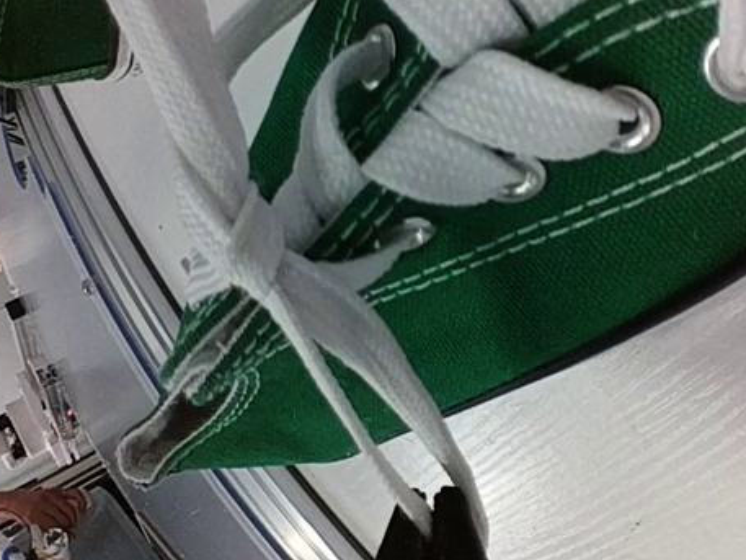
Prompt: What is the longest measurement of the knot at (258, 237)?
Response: 11 mm

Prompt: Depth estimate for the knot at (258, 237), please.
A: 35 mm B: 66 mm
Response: B

